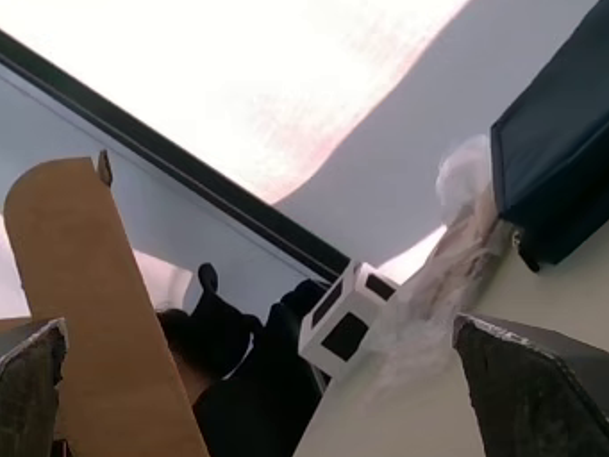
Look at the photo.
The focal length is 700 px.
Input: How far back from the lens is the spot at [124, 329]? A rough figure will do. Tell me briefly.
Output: Along the camera's viewing axis, the spot at [124, 329] is 12 centimeters out.
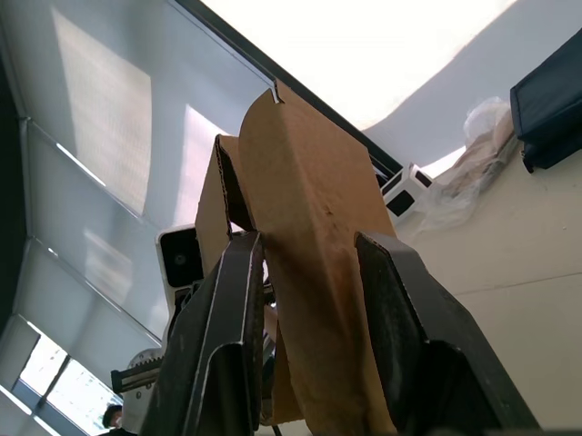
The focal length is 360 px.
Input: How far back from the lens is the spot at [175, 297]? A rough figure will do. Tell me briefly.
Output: Along the camera's viewing axis, the spot at [175, 297] is 25 centimeters out.
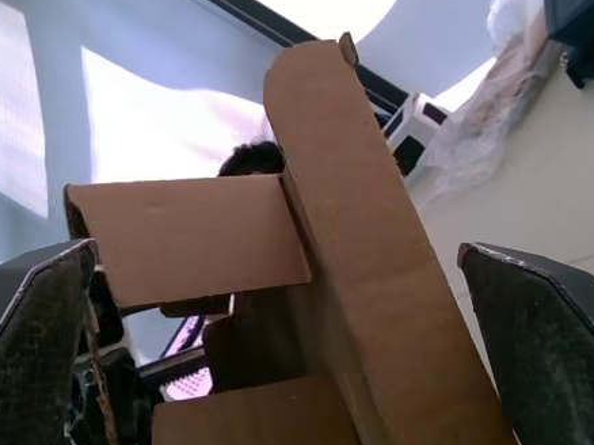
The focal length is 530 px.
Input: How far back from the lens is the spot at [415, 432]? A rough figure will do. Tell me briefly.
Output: Along the camera's viewing axis, the spot at [415, 432] is 9 centimeters out.
